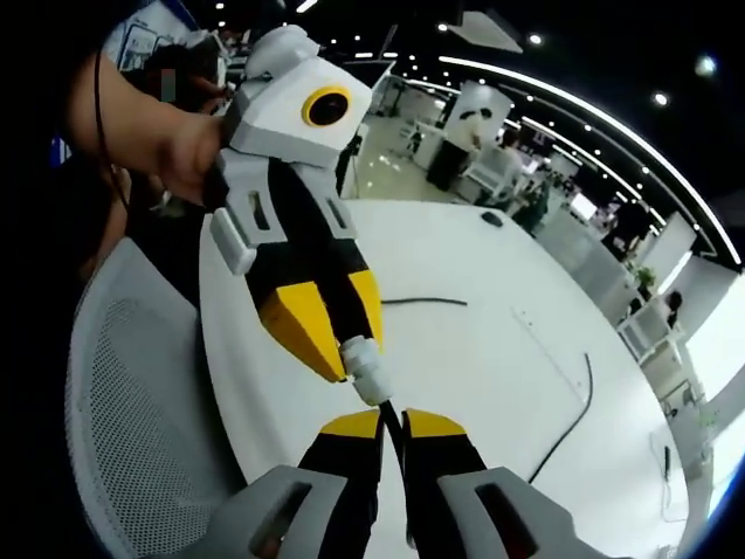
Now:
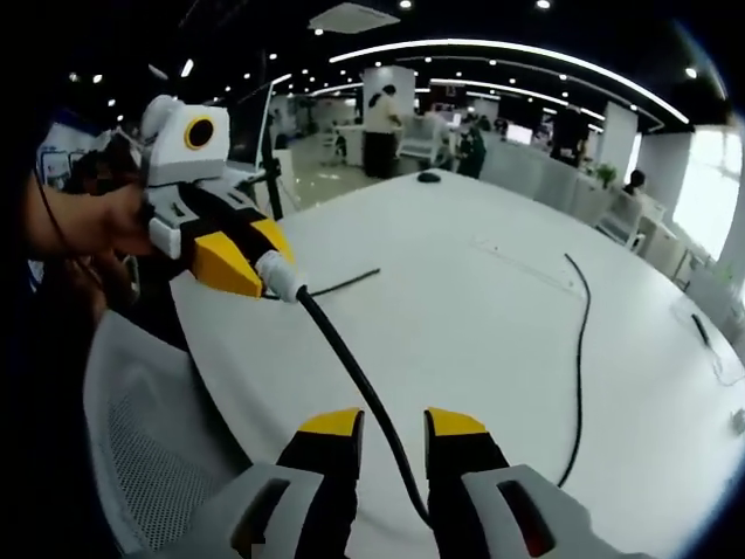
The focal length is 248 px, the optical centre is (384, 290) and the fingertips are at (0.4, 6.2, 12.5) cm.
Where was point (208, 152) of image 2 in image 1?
[325, 136]
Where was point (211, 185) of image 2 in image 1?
[310, 176]
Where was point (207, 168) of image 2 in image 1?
[314, 154]
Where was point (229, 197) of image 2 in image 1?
[329, 207]
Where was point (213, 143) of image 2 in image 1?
[337, 128]
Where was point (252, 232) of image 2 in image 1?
[349, 292]
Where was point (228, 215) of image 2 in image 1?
[324, 247]
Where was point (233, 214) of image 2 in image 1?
[330, 246]
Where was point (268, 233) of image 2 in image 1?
[365, 298]
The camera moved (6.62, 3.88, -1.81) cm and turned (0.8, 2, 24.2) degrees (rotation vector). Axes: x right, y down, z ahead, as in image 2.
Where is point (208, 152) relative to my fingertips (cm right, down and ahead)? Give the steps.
Match in image 1: (325, 136)
Lens distortion: too large to triangulate
Depth: about 13.2 cm
Right of the camera: about -13.5 cm
Down from the camera: about -10.6 cm
Offset = (right, down, depth) - fingertips = (-13.5, -10.6, 13.2) - (0.4, 6.2, 12.5) = (-13.9, -16.8, 0.7) cm
Between the fingers? no
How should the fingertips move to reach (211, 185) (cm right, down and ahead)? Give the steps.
Match in image 1: (310, 176)
Lens distortion: too large to triangulate
Depth: about 14.7 cm
Right of the camera: about -13.6 cm
Down from the camera: about -8.3 cm
Offset = (right, down, depth) - fingertips = (-13.6, -8.3, 14.7) - (0.4, 6.2, 12.5) = (-14.0, -14.5, 2.2) cm
Between the fingers? no
